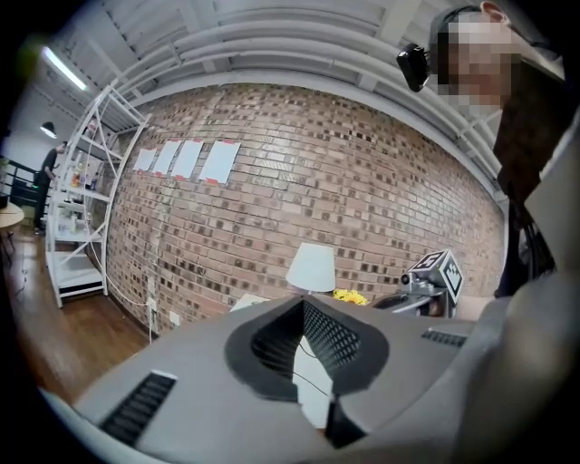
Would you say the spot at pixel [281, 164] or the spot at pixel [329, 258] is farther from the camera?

The spot at pixel [281, 164], by depth.

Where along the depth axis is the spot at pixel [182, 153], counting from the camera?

73 centimetres, roughly.

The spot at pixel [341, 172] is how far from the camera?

The spot at pixel [341, 172] sits about 80 centimetres away.

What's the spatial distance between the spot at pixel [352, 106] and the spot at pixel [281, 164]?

Somewhere around 83 centimetres.

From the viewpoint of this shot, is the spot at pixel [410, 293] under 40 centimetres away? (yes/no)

yes

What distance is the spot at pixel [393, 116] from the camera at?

About 90 centimetres.

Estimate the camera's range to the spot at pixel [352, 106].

Looks like 87 centimetres.

